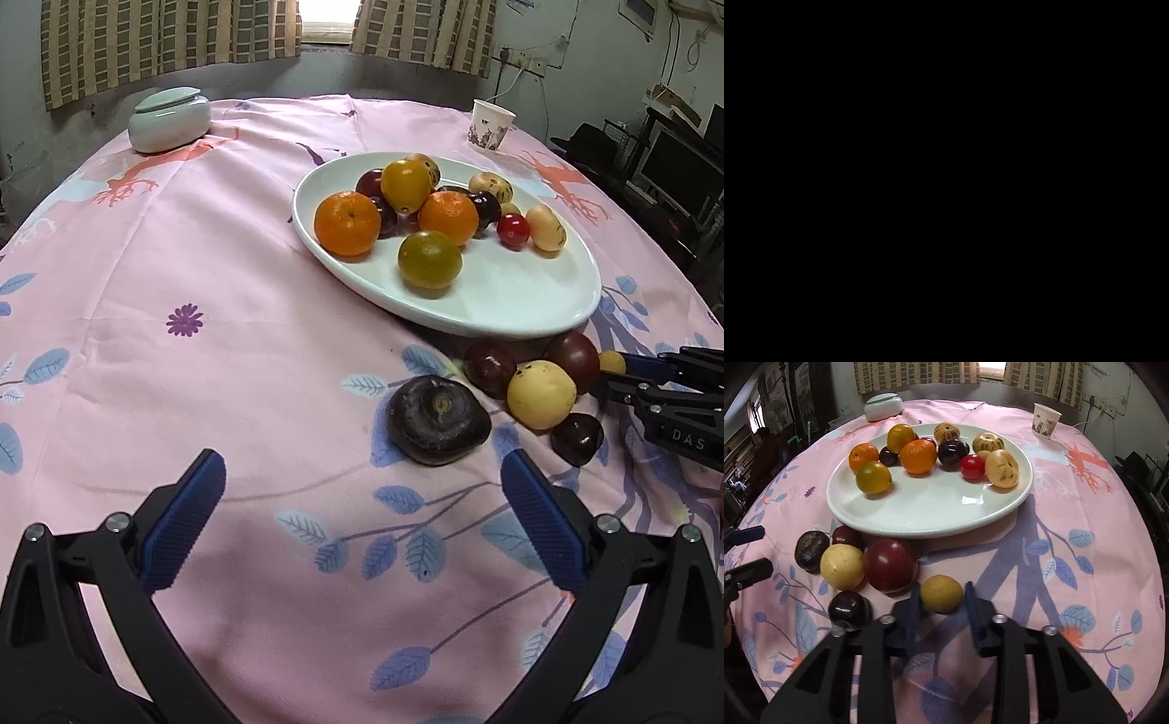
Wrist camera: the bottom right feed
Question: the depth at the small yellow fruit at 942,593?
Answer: 10.4 centimetres

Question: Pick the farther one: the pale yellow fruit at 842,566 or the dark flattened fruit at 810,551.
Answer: the dark flattened fruit

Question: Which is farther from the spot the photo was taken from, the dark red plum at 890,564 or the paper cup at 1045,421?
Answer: the paper cup

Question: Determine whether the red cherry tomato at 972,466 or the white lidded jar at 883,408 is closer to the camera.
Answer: the red cherry tomato

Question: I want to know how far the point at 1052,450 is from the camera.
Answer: 26.0 centimetres

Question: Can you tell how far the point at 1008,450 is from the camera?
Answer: 20.4 centimetres

